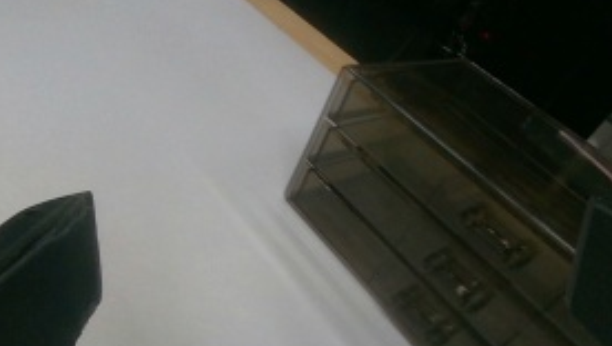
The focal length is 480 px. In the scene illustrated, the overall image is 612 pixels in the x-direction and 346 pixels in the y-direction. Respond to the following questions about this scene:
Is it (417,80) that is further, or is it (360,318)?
(417,80)

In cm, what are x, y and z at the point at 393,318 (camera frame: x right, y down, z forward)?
(5.0, 8.4, 27.8)

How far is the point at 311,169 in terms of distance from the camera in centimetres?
30.3

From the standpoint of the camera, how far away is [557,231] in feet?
0.69

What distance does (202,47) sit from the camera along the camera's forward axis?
44.8cm

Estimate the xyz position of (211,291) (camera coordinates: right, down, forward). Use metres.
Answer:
(-0.050, 0.062, 0.249)

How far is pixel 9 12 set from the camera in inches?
15.05

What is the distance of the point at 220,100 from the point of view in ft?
1.28

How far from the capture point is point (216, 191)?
1.013ft

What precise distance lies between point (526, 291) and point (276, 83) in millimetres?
292

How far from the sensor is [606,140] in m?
1.53

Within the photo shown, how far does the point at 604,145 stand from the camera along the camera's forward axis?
1.53 m

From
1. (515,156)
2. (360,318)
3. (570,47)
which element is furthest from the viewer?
(570,47)

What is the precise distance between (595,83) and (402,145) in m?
1.55

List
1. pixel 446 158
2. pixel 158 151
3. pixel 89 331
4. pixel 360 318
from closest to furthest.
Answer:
pixel 89 331, pixel 446 158, pixel 360 318, pixel 158 151

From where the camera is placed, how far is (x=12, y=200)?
0.25 m

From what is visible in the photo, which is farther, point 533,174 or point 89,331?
point 533,174

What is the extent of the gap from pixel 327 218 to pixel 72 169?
156 millimetres

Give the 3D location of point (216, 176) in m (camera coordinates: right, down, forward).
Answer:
(-0.060, 0.002, 0.320)

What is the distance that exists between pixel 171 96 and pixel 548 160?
275mm

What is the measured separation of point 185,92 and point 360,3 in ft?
4.73

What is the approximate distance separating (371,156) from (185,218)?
11.4 cm

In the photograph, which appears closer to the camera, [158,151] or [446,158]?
[446,158]
